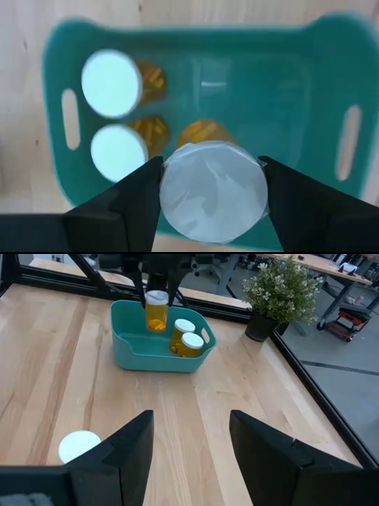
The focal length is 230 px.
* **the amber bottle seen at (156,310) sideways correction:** 3 cm to the left.
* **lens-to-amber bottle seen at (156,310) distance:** 41 cm.
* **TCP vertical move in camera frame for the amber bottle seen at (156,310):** Up.
